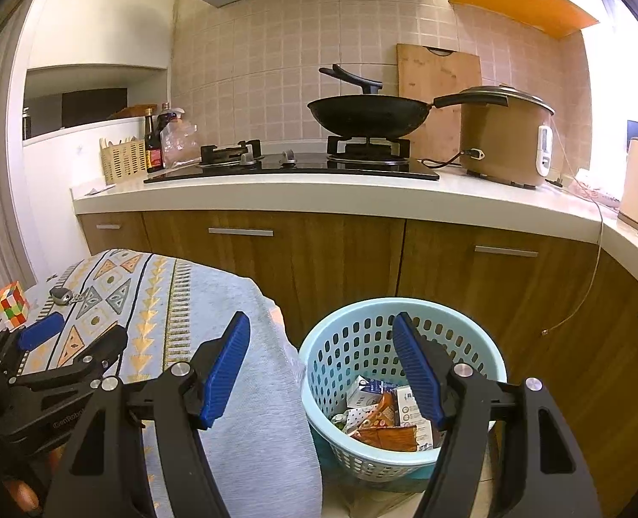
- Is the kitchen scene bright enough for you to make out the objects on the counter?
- Yes, the scene is brightly lit and the objects on the counter are easy to make out.
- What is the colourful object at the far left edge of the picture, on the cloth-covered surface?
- It is a cube puzzle with coloured squares, like a Rubik's cube.
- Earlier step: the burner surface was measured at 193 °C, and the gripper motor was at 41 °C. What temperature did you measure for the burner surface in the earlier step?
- The burner surface was measured at 193 °C.
- How far is point <232, 151> from where the picture was taken? Reply in plain English.
- About 0.71 m.
- The black wok at <367, 113> to the light blue perforated basket at <367, 307>, how far? Reply in plain English.
- The distance is about 0.40 m.
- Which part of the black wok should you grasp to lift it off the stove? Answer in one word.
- Handle
